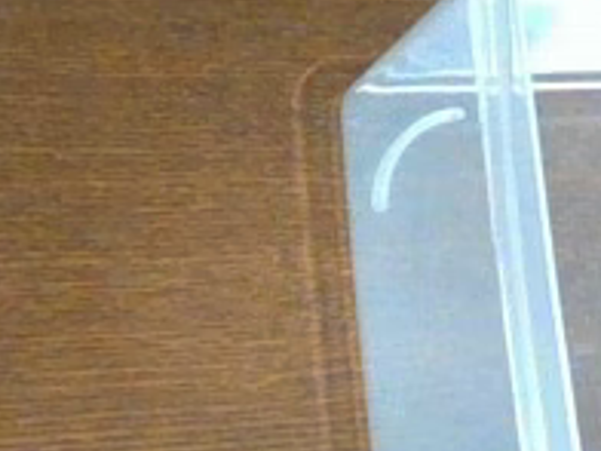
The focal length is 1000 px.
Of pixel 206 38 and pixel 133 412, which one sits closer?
pixel 133 412

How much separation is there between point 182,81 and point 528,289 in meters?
0.12

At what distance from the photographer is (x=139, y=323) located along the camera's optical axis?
257mm

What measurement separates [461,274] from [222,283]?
2.41 inches

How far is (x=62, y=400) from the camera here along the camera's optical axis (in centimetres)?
24.7

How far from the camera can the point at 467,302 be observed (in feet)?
0.79

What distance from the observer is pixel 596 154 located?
310 millimetres

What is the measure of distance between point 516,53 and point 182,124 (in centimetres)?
10.4

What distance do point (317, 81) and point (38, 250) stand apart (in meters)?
0.09

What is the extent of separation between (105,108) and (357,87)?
0.07 metres

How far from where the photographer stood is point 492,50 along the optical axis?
0.19 metres

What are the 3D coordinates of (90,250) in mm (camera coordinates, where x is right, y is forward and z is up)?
(-55, 256, -7)

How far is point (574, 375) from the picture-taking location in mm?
295

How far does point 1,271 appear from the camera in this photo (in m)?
0.25

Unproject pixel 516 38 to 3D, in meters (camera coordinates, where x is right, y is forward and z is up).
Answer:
(0.038, 0.194, 0.034)

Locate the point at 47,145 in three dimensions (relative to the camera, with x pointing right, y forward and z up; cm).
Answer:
(-6.7, 25.7, 2.1)

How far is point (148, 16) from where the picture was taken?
10.74 inches

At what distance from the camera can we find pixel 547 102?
12.08 inches

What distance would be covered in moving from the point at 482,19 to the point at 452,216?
61 millimetres
